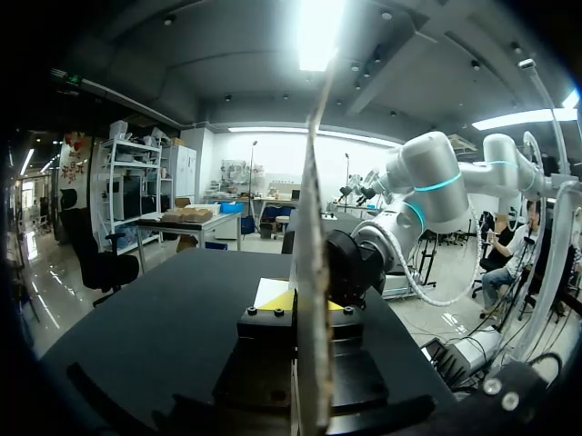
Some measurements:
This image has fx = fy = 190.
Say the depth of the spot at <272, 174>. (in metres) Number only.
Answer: 4.614
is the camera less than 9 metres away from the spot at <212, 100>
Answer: yes
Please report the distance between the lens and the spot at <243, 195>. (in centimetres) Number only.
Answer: 440.4
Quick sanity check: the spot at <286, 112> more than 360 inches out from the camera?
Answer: no
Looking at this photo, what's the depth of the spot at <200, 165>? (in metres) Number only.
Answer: 3.893
